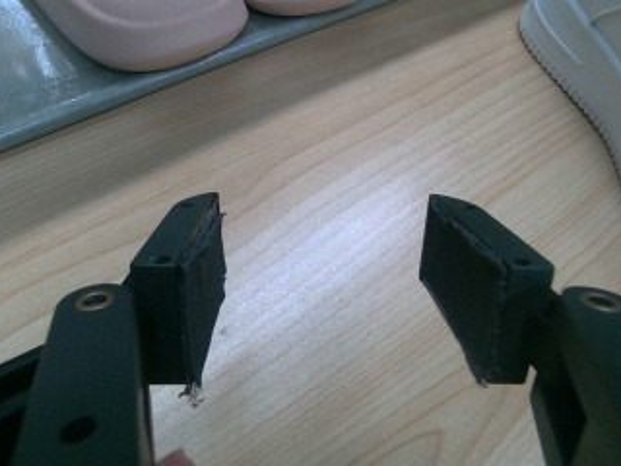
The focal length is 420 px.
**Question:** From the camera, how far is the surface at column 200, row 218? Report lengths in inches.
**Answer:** 3.7in

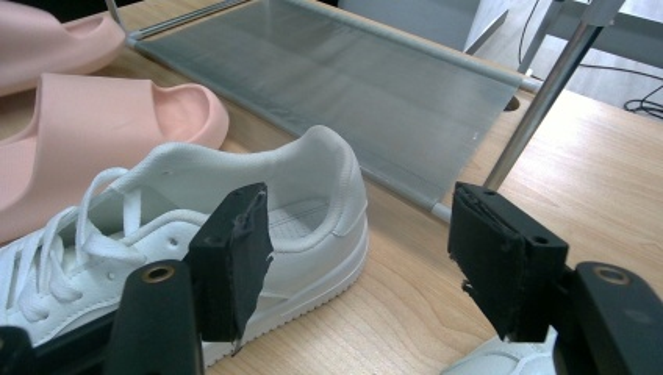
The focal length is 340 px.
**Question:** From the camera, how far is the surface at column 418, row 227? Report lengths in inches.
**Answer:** 10.8in

